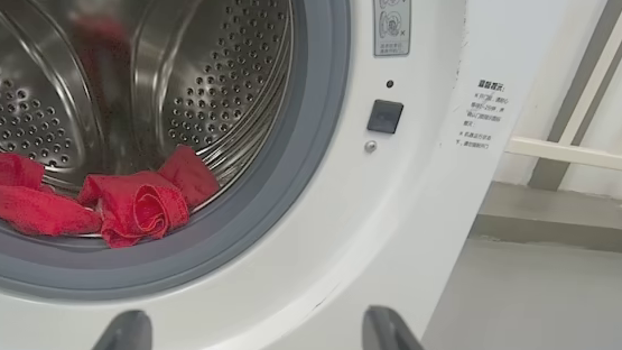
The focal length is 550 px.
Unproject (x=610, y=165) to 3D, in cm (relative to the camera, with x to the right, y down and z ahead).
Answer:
(83.4, -1.9, 163.3)

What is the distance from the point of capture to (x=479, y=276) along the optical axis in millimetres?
1294

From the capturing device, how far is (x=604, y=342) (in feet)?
3.743

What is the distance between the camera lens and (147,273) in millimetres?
390

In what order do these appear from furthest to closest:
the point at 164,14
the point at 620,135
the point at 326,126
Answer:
1. the point at 620,135
2. the point at 164,14
3. the point at 326,126

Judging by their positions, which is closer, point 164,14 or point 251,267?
point 251,267

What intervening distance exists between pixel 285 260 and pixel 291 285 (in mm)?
23

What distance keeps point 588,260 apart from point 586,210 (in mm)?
221

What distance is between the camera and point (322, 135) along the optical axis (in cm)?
38.7

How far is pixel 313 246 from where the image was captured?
0.421 meters

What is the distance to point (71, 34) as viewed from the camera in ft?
2.117

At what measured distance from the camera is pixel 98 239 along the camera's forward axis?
0.430m

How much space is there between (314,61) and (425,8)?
0.077m

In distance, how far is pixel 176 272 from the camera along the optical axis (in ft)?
1.302

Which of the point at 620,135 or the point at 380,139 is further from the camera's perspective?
the point at 620,135

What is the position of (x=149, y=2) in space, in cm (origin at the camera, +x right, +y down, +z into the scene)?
(-18.6, -19.5, 64.8)

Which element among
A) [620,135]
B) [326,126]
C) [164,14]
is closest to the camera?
[326,126]

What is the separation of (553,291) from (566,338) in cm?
20.8

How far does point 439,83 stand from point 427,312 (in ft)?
0.626

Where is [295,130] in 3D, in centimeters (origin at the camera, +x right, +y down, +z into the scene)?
(-1.2, -2.8, 38.0)

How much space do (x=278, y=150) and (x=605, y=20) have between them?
1.419 m

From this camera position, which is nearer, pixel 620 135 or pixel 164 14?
pixel 164 14

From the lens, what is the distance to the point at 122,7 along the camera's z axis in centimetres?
64.3
